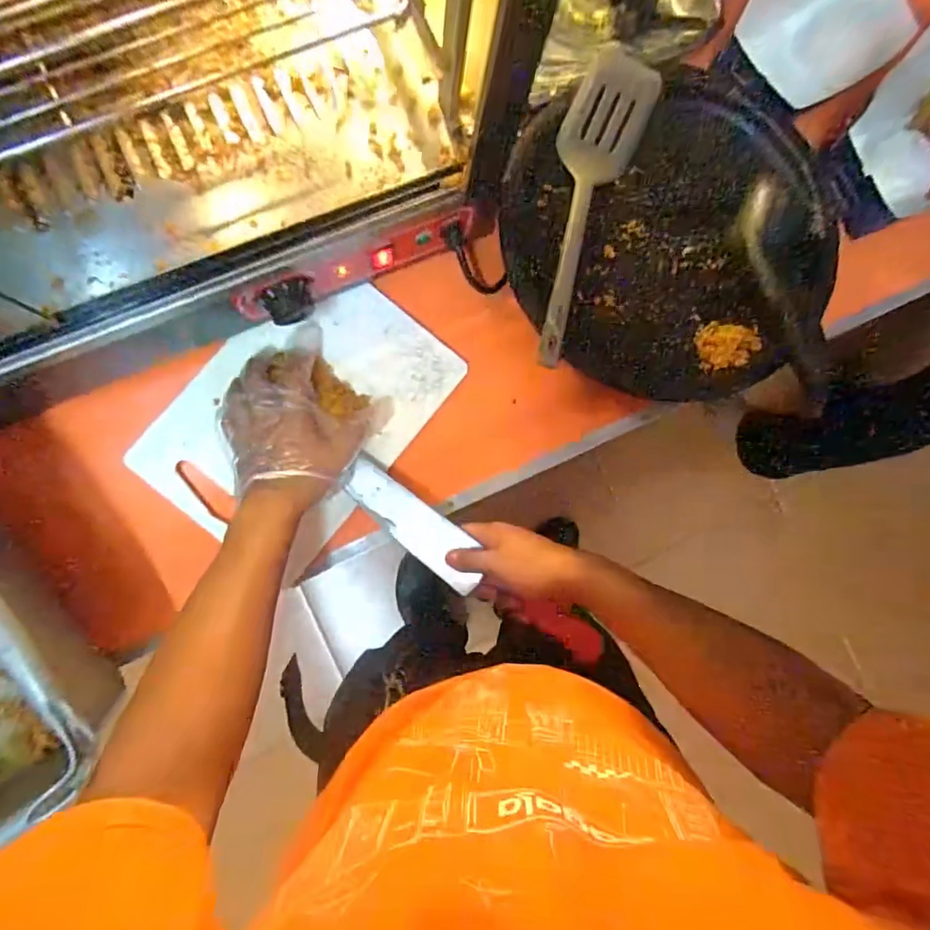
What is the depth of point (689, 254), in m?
0.540
